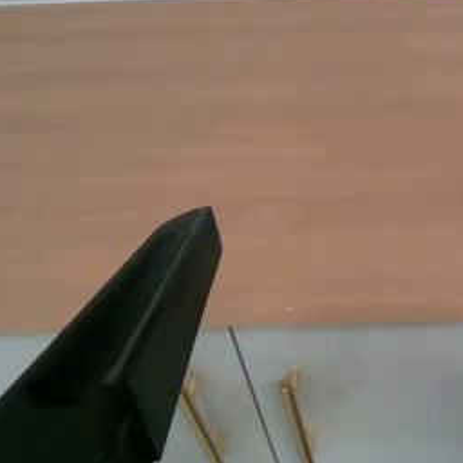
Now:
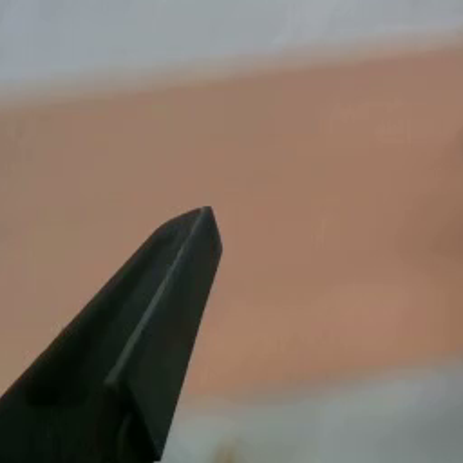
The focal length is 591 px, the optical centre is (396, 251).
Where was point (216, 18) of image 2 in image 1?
out of view
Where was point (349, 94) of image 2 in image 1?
out of view
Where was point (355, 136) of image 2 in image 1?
out of view
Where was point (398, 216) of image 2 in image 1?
out of view
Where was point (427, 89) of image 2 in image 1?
out of view
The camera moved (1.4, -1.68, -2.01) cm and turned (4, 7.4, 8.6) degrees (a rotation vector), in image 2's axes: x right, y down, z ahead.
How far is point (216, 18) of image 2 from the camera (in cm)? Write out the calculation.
In image 1: out of view, so can't triangulate
Depth by eye ≈ 84.4 cm
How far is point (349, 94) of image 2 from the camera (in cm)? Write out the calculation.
In image 1: out of view, so can't triangulate
Depth by eye ≈ 78.1 cm
